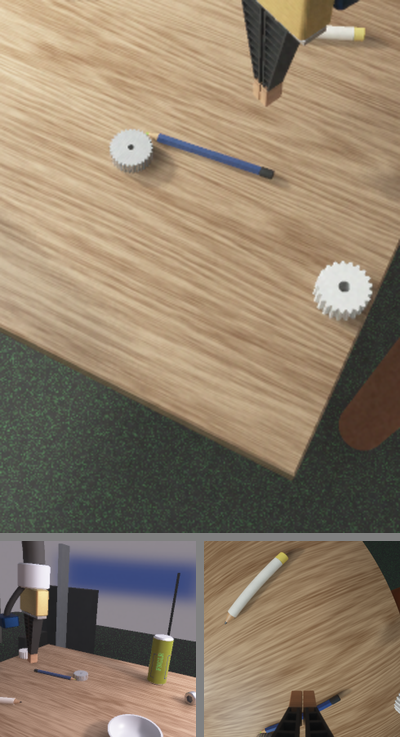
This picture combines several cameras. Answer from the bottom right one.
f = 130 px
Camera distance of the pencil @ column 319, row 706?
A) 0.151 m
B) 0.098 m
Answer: A
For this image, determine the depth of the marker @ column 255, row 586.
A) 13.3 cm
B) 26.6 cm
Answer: A
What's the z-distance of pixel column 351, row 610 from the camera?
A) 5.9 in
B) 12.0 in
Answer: A
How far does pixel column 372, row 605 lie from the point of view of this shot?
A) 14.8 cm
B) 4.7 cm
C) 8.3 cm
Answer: A
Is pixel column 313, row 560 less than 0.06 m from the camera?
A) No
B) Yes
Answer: A
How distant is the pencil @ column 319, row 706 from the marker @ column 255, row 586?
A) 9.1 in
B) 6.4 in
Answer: B
